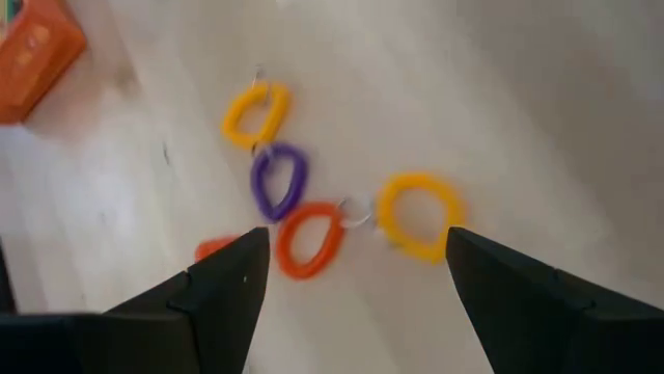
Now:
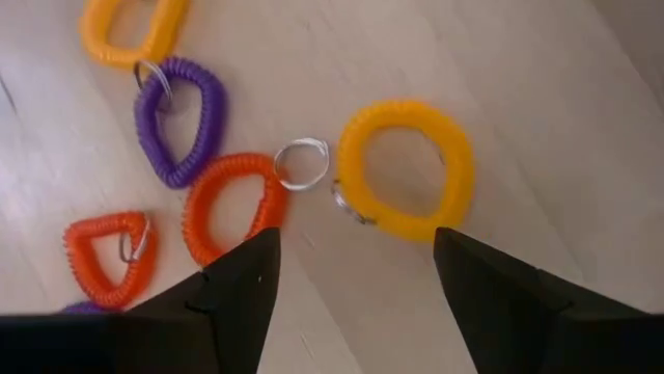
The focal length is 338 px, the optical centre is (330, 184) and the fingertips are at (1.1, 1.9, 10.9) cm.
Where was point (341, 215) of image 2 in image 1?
[379, 246]
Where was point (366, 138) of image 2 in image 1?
[396, 193]
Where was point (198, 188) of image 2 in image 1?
[286, 222]
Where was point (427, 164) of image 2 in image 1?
[435, 212]
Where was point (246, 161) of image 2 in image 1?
[318, 206]
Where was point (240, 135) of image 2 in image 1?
[316, 189]
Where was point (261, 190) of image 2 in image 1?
[328, 226]
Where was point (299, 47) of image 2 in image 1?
[357, 135]
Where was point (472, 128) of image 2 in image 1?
[463, 190]
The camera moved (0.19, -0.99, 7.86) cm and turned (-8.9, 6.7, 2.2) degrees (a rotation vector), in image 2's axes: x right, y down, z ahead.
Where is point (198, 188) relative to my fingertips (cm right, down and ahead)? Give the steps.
Same point in image 1: (286, 222)
Lens distortion: small
Without the rotation = (286, 222) rotated by (8.9, -6.7, -2.2) degrees = (246, 172)
Shift in x = 246 - 198 = 48 px
Pixels from centre = 246 - 330 = -84 px
Depth = (focal length * move right - pixels from centre * move ahead) / shift = (338 * 0.19 - (-84) * 7.86) / 48 = (64.22 - (-660.24)) / 48 = 724.46 / 48 = 15.1 cm
Right of the camera = (x - centre x) * depth / focal length = (198 - 330) * 15.1 / 338 = -5.9 cm
Down from the camera = (y - centre y) * depth / focal length = (188 - 184) * 15.1 / 338 = 0.2 cm
Offset = (right, down, depth) - fingertips = (-5.9, 0.2, 15.1) - (1.1, 1.9, 10.9) = (-7.0, -1.7, 4.2) cm
Is that point where the fingertips would close? no
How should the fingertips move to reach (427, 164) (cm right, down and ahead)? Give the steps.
Same point in image 1: (435, 212)
Lens distortion: small
Without the rotation = (435, 212) rotated by (8.9, -6.7, -2.2) degrees = (393, 156)
Shift in x = 393 - 427 = -34 px
Pixels from centre = 393 - 330 = 63 px
Depth = (focal length * move right - pixels from centre * move ahead) / shift = (338 * 0.19 - 63 * 7.86) / (-34) = (64.22 - 495.18) / (-34) = -430.96 / (-34) = 12.7 cm
Right of the camera = (x - centre x) * depth / focal length = (427 - 330) * 12.7 / 338 = 3.6 cm
Down from the camera = (y - centre y) * depth / focal length = (164 - 184) * 12.7 / 338 = -0.8 cm
Offset = (right, down, depth) - fingertips = (3.6, -0.8, 12.7) - (1.1, 1.9, 10.9) = (2.5, -2.7, 1.8) cm
Is that point where the fingertips would close? no
